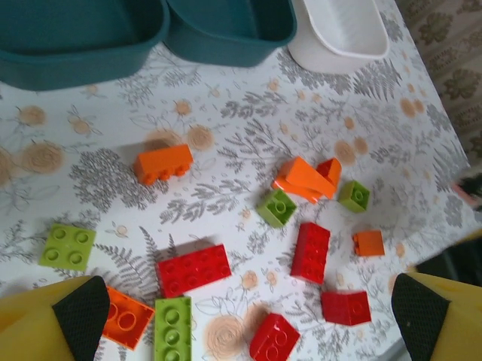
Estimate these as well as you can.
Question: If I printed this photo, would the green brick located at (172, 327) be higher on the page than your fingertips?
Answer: no

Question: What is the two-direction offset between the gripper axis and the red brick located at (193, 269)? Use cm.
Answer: 4.7 to the left, 11.4 down

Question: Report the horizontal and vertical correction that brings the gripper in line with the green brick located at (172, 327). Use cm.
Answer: 6.4 to the left, 15.1 down

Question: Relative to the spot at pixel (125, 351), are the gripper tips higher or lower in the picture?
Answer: higher

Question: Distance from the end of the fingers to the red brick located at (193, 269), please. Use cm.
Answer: 18.0

